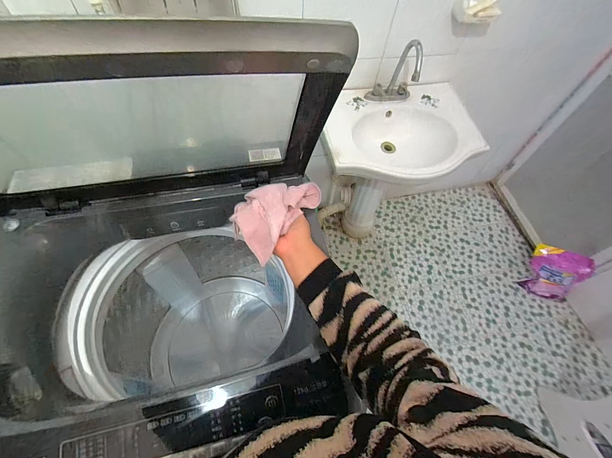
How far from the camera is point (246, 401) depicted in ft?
1.402

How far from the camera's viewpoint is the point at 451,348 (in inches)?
54.35

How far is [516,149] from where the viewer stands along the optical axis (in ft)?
5.871

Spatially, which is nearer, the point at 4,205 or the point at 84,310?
the point at 4,205

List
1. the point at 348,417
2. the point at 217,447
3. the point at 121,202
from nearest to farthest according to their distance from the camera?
the point at 348,417
the point at 217,447
the point at 121,202

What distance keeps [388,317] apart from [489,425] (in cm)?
17.4

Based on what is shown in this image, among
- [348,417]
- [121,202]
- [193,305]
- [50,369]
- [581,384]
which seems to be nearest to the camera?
[348,417]

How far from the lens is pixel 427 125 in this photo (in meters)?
1.112

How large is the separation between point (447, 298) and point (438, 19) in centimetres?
122.4

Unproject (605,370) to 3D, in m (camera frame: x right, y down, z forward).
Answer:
(1.396, 0.660, 1.341)

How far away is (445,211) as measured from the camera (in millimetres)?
1823

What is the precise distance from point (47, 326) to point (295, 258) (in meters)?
0.459

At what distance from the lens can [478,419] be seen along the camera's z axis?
0.221 metres

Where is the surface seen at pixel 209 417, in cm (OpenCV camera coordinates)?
(-13.9, 27.1, 41.4)

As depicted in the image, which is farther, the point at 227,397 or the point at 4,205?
the point at 4,205

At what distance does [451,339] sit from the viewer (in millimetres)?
1391

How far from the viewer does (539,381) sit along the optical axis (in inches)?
51.94

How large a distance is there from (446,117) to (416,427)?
1.106m

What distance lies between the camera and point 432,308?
4.798 feet

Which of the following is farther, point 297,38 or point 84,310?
point 84,310

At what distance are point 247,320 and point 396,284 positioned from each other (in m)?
0.841

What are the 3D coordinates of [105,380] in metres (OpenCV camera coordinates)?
(-0.371, 0.281, 0.534)

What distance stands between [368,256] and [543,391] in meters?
0.957
